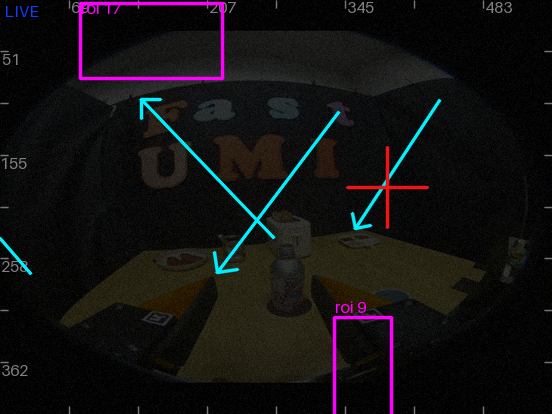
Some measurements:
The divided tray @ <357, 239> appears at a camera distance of 0.772 m.
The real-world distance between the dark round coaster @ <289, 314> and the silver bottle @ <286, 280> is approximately 0.100 m.
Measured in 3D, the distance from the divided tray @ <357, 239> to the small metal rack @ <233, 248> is 0.534 m.
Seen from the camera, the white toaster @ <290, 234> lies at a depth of 0.617 m.
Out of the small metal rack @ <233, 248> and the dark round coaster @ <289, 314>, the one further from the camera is the small metal rack.
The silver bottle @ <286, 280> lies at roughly 0.294 m from the camera.
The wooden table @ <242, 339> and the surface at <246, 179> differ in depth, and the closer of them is the wooden table @ <242, 339>.
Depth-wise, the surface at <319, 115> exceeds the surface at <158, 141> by 0.154 m.
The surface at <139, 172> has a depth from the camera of 0.743 m.
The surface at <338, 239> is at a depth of 0.817 m.
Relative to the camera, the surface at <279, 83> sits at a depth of 0.850 m.
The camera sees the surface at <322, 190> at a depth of 0.923 m.
